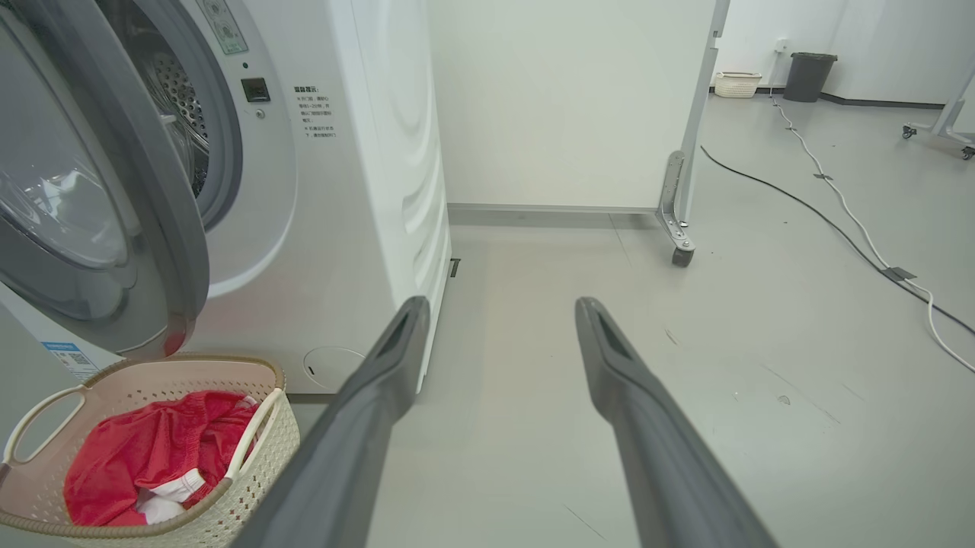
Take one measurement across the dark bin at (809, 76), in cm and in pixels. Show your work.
Real span ≈ 22.4 cm
Opposite edges: (789, 72), (825, 80)
Span in the image = √((825 - 789)² + (80 - 72)²) = 37 px
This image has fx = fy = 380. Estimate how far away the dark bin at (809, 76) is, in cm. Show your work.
Distance = focal length · real span / span in the image = 380 · 22.4 / 37 = 230.1 cm
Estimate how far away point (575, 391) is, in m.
0.599
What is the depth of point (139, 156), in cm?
21.1
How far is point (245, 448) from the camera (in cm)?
36.4
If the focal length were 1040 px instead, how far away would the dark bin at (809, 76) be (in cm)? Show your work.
Distance = focal length · real span / span in the image = 1040 · 22.4 / 37 = 629.6 cm
